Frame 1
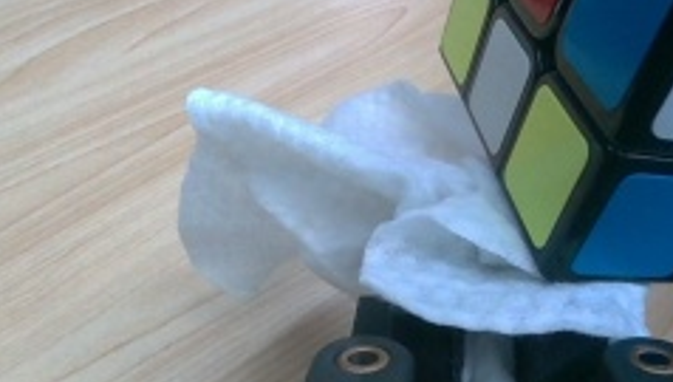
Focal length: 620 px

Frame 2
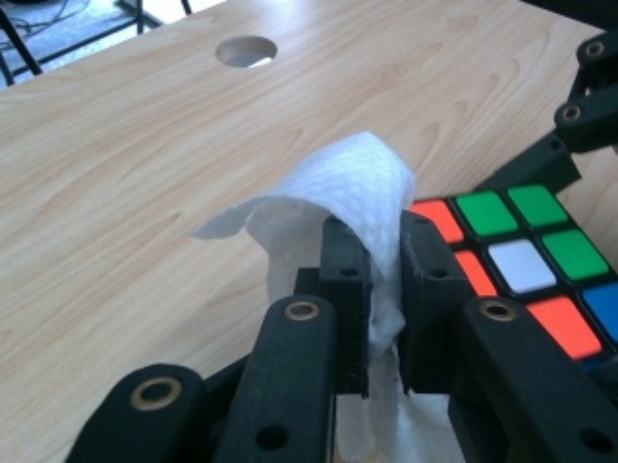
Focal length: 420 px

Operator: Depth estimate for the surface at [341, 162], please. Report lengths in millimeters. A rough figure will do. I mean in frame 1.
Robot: 94
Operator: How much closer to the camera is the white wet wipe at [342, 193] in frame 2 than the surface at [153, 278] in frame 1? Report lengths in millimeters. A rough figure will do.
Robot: 93
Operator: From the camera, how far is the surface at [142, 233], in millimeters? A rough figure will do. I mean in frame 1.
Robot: 195
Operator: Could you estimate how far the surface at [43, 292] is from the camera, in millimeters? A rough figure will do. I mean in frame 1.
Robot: 181
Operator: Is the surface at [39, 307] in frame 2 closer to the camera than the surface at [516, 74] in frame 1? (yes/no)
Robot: No.
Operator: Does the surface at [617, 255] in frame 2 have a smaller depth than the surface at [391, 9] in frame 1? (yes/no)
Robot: Yes.
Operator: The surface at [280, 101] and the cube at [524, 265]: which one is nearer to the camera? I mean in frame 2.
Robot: cube at [524, 265]
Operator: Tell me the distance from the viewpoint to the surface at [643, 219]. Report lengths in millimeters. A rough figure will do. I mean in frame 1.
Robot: 62
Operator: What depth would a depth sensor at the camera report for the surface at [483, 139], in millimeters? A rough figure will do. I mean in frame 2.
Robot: 269
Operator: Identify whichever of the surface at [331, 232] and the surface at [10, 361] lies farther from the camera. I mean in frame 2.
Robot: surface at [10, 361]
